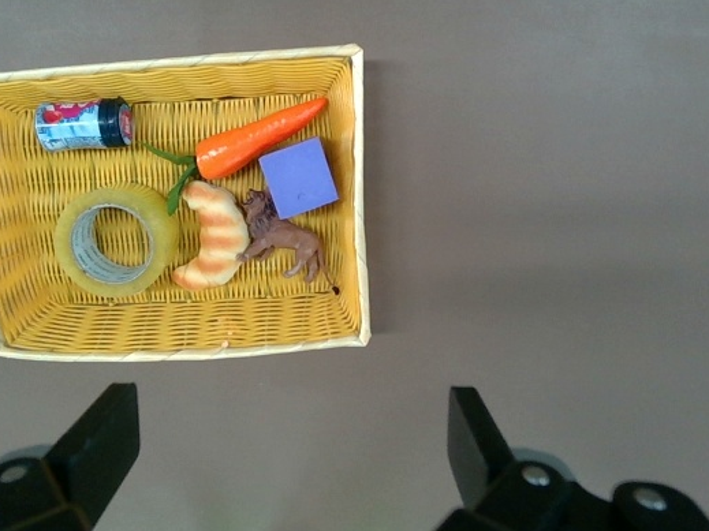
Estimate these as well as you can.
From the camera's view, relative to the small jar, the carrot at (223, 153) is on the right.
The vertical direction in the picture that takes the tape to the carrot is up.
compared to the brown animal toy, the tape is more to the left in this shot.
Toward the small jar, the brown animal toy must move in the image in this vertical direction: up.
